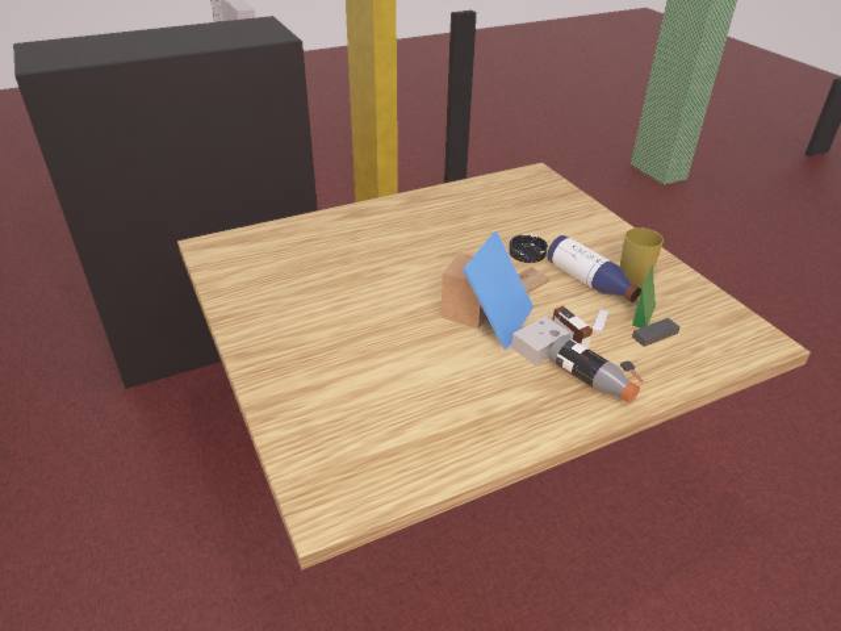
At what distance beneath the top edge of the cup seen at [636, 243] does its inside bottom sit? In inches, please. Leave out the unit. 4
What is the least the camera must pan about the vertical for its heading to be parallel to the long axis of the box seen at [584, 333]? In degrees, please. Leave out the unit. 32
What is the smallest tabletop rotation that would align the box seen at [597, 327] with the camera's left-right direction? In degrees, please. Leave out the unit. 66
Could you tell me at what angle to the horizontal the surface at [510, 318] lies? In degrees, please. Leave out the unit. 58
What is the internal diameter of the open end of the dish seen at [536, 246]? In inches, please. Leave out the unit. 3
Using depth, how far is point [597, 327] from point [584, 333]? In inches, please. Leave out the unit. 3
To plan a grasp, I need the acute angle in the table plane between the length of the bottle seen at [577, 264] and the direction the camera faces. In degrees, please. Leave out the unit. 38
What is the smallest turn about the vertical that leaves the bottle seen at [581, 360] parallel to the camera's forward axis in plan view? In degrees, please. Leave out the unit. 44
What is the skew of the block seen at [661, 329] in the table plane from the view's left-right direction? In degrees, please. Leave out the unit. 28
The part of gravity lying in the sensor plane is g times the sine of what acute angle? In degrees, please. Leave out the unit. 52
